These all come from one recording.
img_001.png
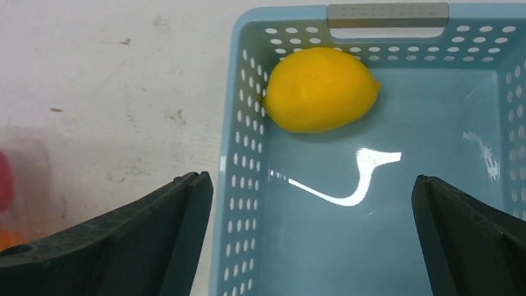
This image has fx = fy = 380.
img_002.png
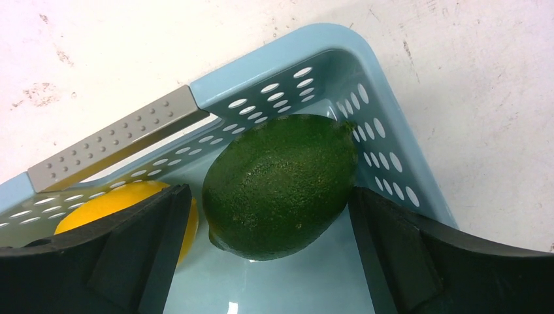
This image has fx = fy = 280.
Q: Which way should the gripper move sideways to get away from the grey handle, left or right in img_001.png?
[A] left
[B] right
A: A
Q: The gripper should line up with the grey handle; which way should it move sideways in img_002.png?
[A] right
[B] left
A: B
